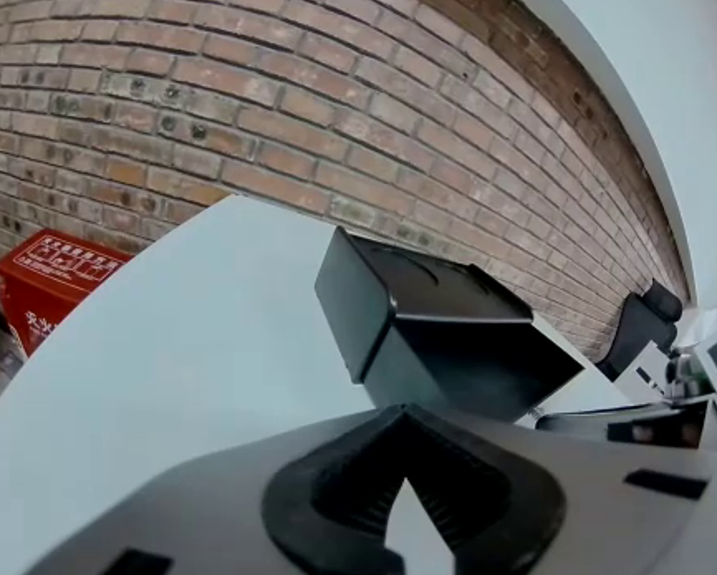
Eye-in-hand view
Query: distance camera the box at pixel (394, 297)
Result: Roughly 16.5 cm
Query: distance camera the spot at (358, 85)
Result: Roughly 41.6 cm
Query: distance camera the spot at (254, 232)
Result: Roughly 36.9 cm
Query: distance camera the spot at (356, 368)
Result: Roughly 18.7 cm
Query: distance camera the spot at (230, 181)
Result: Roughly 48.1 cm
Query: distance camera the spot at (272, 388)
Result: Roughly 16.6 cm
